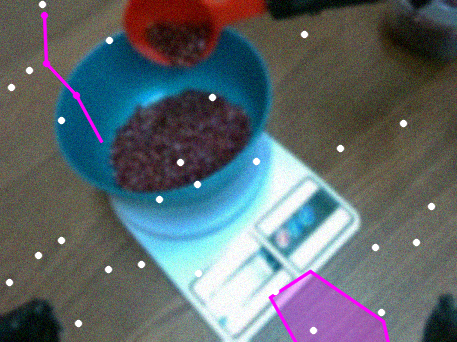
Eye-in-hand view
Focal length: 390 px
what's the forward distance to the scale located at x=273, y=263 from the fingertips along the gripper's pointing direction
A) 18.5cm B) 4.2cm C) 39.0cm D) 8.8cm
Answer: A)
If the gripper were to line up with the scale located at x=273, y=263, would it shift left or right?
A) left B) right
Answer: B)
